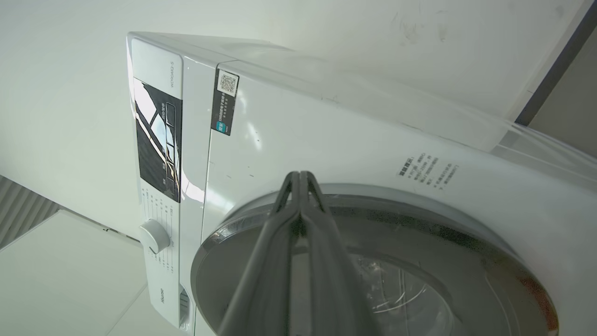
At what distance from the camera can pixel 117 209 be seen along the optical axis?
4.116 feet

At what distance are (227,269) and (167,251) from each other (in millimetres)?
158

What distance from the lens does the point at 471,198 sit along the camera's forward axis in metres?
0.225

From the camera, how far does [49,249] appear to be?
1.161 m

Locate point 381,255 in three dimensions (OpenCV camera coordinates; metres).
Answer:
(0.090, 0.093, 0.242)

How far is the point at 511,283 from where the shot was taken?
0.691 feet

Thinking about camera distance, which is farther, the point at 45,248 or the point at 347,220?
the point at 45,248

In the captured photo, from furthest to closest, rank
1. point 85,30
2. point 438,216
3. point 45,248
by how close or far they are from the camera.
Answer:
point 45,248, point 85,30, point 438,216

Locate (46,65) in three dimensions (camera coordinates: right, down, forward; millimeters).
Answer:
(-1098, -447, 956)

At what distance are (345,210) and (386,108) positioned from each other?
11.9 cm

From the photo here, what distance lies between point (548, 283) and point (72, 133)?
1650 millimetres

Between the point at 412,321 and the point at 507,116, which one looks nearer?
the point at 412,321

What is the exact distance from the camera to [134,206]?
1183mm

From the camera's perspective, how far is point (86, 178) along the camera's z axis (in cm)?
120.8

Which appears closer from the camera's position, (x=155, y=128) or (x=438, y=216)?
(x=438, y=216)

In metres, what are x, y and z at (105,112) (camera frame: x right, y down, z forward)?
(-0.830, -0.236, 0.980)

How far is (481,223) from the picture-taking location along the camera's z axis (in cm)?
23.2

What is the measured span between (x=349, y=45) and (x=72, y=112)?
1.253 meters

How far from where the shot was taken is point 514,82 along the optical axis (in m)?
0.649

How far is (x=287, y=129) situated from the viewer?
0.773 ft

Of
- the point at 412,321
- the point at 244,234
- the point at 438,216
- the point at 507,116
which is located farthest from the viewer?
the point at 507,116

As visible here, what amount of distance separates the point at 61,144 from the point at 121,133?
0.452 meters

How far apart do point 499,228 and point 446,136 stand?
11.9 cm
